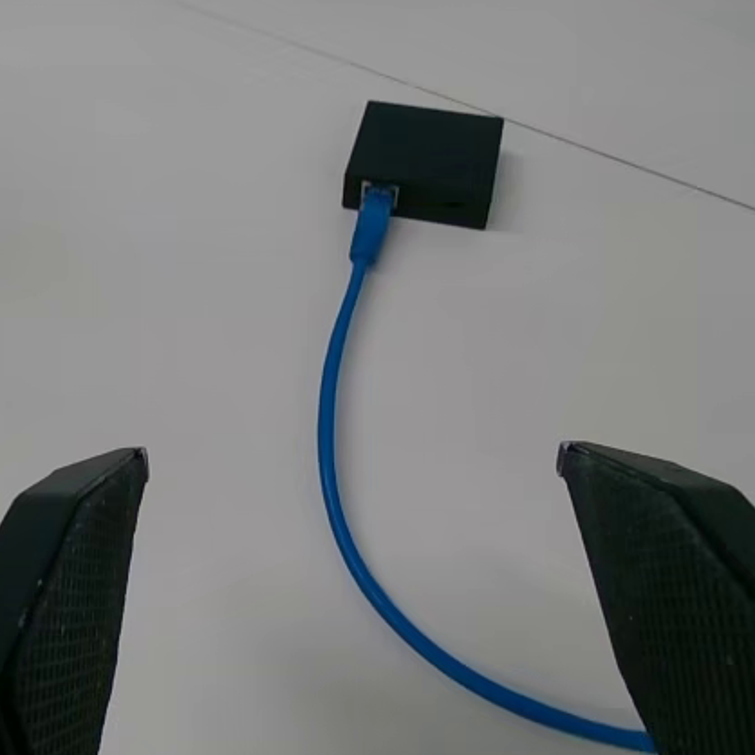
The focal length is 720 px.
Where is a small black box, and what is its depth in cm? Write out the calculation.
Pixel: (434, 152)
Edges: (352, 153), (495, 173)
Size in the image = √((495 - 352)² + (173 - 153)²) = 144 px
Actual size ≈ 5.5 cm
Distance = focal length · actual size / size in the image = 720 · 5.5 / 144 = 27.5 cm
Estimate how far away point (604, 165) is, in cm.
30.3
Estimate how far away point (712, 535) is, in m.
0.069
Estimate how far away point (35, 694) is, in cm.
6.1
